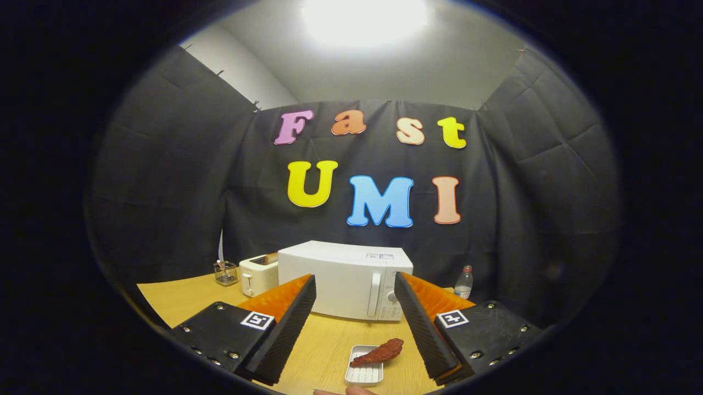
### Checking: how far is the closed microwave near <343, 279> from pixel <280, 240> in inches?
25.2 inches.

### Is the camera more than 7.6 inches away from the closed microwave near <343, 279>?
Yep.

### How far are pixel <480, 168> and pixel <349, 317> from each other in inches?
43.4 inches.

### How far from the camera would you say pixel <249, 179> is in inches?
40.0 inches.

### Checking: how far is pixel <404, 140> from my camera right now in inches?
39.7 inches.

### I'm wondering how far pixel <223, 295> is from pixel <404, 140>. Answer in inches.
50.7 inches.

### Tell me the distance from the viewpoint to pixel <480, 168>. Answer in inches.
35.0 inches.

